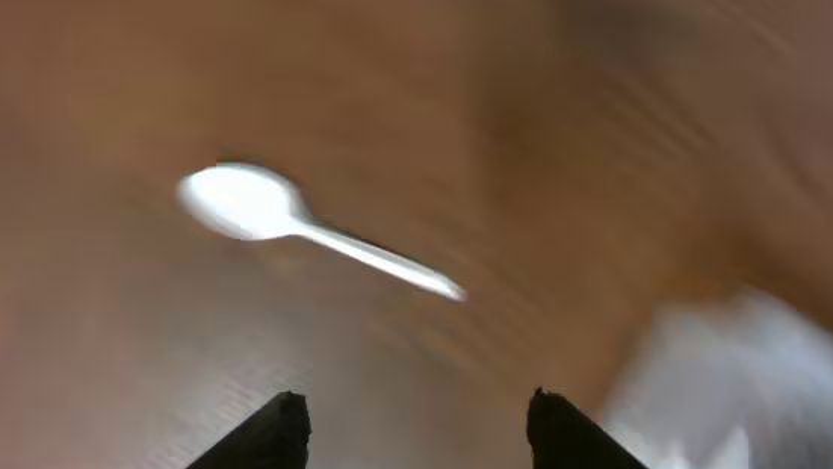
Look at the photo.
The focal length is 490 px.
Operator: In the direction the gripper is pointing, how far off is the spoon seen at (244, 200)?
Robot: 19.4 centimeters.
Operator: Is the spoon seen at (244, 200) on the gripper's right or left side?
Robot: Left.
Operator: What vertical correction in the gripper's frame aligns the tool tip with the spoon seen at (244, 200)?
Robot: Down: 2.8 centimeters.
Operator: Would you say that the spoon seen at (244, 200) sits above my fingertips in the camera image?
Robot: Yes.
